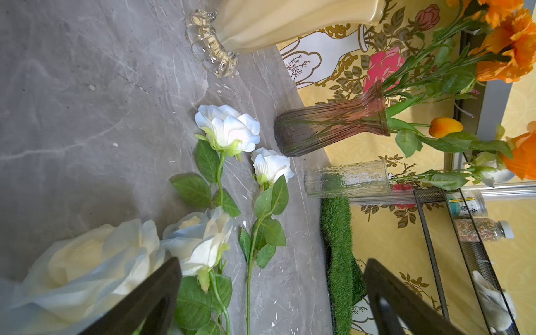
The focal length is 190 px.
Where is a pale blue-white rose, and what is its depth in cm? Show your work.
Position in the image: (231, 129)
Opposite edges: (195, 116), (257, 143)
Span in pixels = sqrt((257 - 195)^2 + (143 - 116)^2) = 68 px
Physical span ≈ 8.9 cm
Depth = focal length * physical span / span in pixels = 190 * 8.9 / 68 = 24.9 cm
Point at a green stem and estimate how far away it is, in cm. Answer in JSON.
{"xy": [216, 293], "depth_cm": 20.9}
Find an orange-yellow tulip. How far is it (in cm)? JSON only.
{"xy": [444, 126], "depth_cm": 32.1}
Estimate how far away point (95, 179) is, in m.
0.161
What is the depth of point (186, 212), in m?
0.224
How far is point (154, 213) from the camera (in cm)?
19.5
